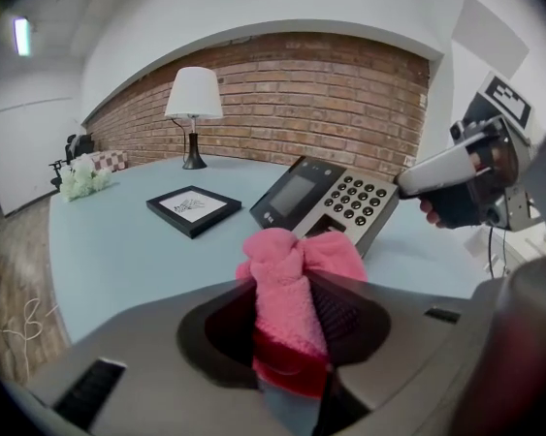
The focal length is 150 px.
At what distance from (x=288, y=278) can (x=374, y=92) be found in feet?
2.595

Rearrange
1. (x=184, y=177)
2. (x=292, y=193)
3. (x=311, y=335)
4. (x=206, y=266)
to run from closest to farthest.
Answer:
1. (x=311, y=335)
2. (x=206, y=266)
3. (x=292, y=193)
4. (x=184, y=177)

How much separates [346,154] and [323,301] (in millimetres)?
679

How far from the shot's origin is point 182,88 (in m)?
0.316

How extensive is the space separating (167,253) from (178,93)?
1.625ft

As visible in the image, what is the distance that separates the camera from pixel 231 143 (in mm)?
740

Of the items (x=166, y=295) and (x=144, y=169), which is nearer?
(x=166, y=295)

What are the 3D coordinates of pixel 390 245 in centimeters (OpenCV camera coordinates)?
(19.4, 5.0, 20.5)

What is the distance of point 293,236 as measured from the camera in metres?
0.119

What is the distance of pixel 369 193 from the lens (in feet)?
0.413

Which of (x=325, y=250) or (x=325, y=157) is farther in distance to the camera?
(x=325, y=157)

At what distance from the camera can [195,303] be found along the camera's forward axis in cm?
6.5

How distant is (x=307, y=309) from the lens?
3.91 inches

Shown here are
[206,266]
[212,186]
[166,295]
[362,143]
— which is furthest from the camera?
[362,143]

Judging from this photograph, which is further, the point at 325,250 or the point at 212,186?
the point at 212,186

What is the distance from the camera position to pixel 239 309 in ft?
0.275

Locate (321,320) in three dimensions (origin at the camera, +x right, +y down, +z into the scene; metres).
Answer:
(0.036, 0.078, 0.097)

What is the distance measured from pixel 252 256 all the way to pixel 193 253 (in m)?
0.099

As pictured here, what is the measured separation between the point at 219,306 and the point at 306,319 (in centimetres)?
6.5

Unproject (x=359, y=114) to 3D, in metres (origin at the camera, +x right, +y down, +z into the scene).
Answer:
(0.381, -0.446, 0.493)

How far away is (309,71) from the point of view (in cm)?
46.0

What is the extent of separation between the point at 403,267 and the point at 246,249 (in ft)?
0.706

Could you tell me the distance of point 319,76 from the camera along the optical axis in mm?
461
